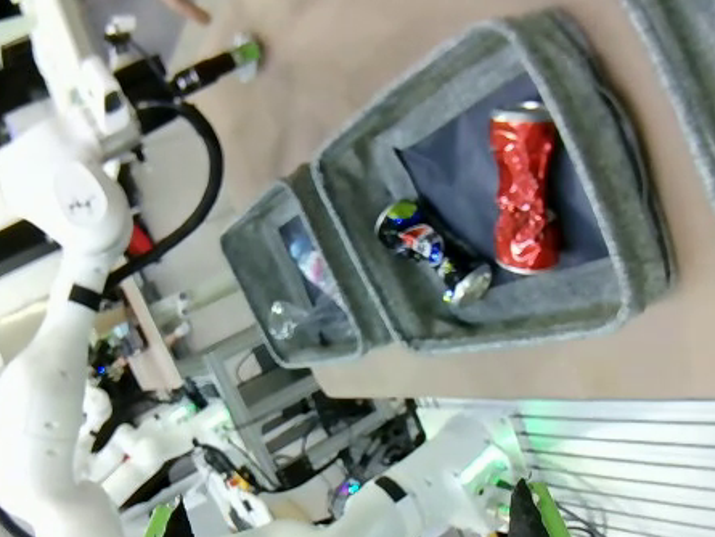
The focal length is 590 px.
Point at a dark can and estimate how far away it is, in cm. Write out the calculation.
Pixel: (408, 232)
Opposite edges: (386, 209), (481, 296)
Span in the image = sqrt((481 - 386)^2 + (296 - 209)^2) = 129 px
True span: about 12.0 cm
Depth = focal length * true span / span in the image = 590 * 12.0 / 129 = 54.9 cm
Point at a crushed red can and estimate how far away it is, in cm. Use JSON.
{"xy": [522, 132], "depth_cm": 37.5}
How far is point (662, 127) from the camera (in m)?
0.33
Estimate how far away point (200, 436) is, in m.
2.31
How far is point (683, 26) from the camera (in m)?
0.27
